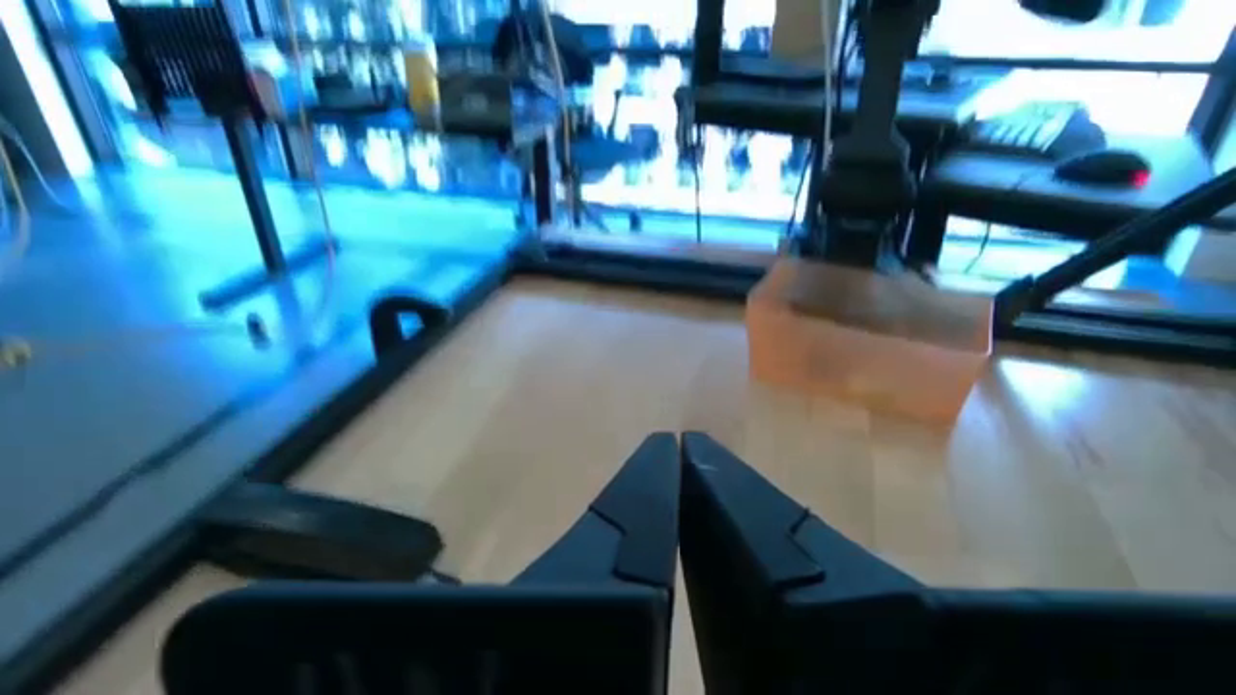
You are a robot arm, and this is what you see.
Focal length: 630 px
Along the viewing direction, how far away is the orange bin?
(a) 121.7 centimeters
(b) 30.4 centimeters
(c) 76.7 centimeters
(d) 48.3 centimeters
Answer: d
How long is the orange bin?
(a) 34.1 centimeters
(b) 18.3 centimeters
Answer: b
